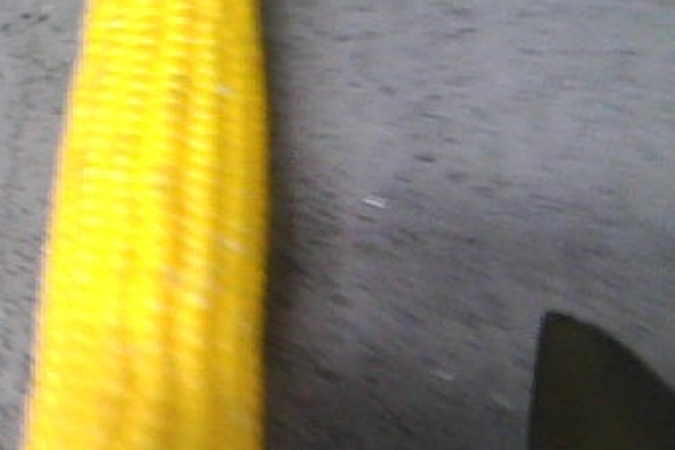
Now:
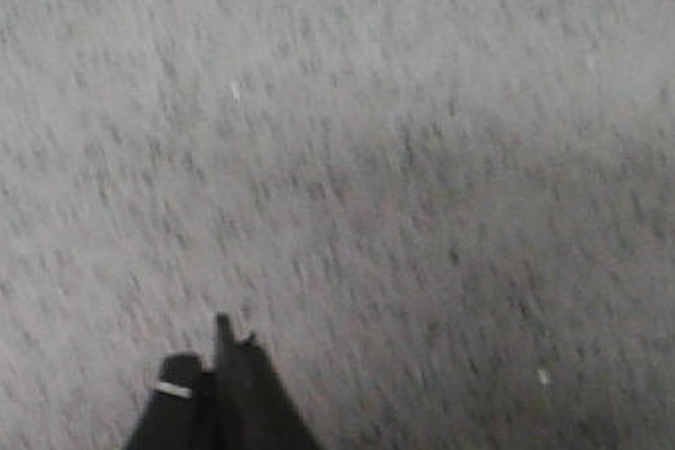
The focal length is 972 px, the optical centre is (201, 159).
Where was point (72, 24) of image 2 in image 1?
hidden
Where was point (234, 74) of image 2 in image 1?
[368, 185]
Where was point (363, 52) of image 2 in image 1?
[508, 159]
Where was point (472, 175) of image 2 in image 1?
[641, 295]
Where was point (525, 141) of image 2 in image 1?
out of view
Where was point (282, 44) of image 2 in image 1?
[418, 152]
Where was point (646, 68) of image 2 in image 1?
out of view
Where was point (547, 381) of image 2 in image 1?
out of view
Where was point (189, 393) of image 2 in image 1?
on the gripper
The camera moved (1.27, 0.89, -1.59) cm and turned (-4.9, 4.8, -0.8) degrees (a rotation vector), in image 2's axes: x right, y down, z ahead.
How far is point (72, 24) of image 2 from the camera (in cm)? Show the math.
In image 1: hidden, so can't triangulate
Depth by eye ≈ 27.2 cm
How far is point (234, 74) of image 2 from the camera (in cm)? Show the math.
In image 1: (368, 185)
Lens distortion: small
Corrected for the turn = (368, 185) rotated by (4.9, -4.8, 0.8) degrees = (285, 104)
Shift in x = 285 − 234 = 51 px
Pixels from centre = 285 − 201 = 84 px
Depth = (focal length × move right − pixels from centre × move ahead) ÷ shift = (972 × 1.27 − 84 × (-1.59)) ÷ 51 = (1234.44 − (-133.56)) ÷ 51 = 1368 ÷ 51 = 26.8 cm
